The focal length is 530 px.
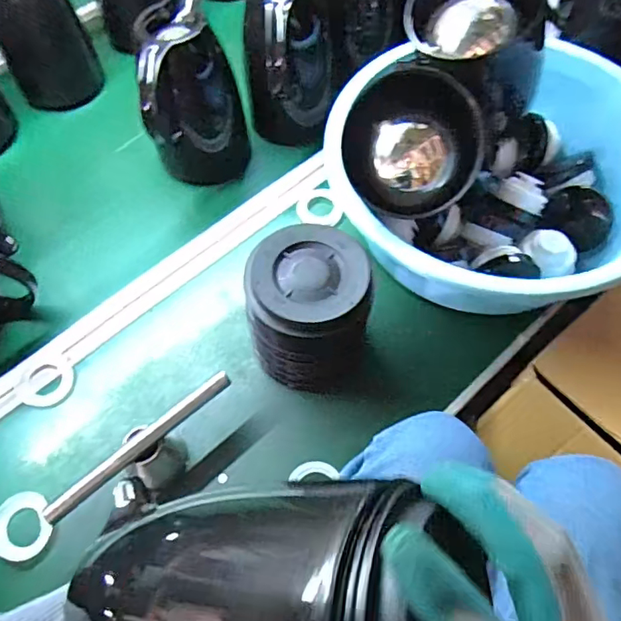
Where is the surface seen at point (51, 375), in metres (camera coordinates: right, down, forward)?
(-0.295, 0.075, 0.607)

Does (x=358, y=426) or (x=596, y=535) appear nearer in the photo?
(x=596, y=535)

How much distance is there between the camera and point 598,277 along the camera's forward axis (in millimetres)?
519

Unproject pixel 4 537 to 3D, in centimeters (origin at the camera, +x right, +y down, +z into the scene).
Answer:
(-29.8, 22.1, 51.8)

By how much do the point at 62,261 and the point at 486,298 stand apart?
1.796ft

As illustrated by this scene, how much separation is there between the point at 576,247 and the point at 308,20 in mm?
422

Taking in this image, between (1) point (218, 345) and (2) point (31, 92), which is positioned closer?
(1) point (218, 345)

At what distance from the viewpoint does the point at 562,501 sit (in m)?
0.400

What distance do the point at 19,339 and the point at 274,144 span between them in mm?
436

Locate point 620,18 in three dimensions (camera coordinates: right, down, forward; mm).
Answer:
(400, -376, 687)

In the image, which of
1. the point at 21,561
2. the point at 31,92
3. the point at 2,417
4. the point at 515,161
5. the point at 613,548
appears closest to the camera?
the point at 613,548

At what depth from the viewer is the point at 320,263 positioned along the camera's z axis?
50.4cm

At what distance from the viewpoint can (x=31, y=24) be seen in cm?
73.4

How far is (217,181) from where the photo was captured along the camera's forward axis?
31.36 inches

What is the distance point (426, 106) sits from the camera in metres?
0.490

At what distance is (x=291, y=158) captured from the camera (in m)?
0.802

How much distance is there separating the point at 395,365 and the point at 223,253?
0.263 meters

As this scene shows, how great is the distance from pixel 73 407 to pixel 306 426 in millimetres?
264

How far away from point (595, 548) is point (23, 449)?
21.68 inches

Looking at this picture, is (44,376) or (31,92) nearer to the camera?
(44,376)

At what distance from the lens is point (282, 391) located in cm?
59.3

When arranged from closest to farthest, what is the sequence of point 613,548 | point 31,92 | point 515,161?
point 613,548
point 515,161
point 31,92

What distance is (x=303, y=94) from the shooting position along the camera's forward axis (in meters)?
0.719
